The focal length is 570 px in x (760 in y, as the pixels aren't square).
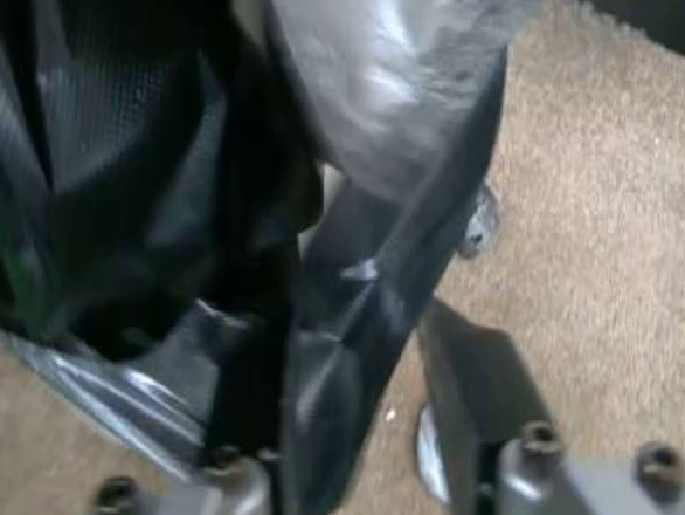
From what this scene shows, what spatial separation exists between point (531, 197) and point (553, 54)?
0.117 m

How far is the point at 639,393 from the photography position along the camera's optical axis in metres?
0.395

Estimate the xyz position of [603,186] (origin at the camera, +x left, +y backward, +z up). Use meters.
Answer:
(-0.204, -0.455, 0.041)

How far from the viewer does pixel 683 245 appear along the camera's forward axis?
44.3 centimetres

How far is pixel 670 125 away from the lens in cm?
48.5

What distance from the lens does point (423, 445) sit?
0.362 meters

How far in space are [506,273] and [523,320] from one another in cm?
2.9

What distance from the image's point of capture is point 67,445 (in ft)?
1.107

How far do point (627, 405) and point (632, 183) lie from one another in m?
0.142

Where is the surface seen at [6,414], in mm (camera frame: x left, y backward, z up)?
(211, -342, -74)

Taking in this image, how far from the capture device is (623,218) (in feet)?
1.462

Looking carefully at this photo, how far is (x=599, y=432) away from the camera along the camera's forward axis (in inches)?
15.02

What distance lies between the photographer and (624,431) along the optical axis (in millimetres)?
384
